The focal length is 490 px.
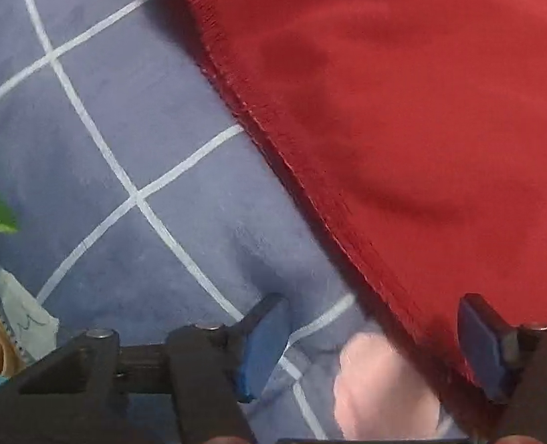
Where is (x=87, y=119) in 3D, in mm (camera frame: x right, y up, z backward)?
(-68, 35, -169)

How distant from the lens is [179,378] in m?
0.079

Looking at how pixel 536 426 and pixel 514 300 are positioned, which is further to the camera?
pixel 514 300

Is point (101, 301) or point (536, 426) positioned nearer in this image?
point (536, 426)

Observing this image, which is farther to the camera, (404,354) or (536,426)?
(404,354)

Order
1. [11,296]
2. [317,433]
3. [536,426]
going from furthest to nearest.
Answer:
1. [11,296]
2. [317,433]
3. [536,426]

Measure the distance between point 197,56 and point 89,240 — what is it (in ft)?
0.262

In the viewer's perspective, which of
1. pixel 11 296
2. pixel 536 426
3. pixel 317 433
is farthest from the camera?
pixel 11 296

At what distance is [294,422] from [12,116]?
14.7cm

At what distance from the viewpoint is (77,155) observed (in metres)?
0.165

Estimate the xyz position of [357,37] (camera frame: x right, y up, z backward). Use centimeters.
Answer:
(3.2, 7.5, -19.0)

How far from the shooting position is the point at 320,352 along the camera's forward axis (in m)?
0.161

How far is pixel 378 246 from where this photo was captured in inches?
6.70

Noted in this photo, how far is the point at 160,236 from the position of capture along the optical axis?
161 mm

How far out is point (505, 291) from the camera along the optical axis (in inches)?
6.74

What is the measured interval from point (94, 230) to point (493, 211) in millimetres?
148

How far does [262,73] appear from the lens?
7.12 inches

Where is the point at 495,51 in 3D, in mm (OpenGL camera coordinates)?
(103, 81, -209)

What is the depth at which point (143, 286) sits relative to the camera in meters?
0.159

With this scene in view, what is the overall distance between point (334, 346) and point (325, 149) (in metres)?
0.069

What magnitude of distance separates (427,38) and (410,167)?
6.5cm

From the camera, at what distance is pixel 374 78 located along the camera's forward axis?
0.186 m

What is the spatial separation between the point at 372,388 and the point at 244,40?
13.5cm
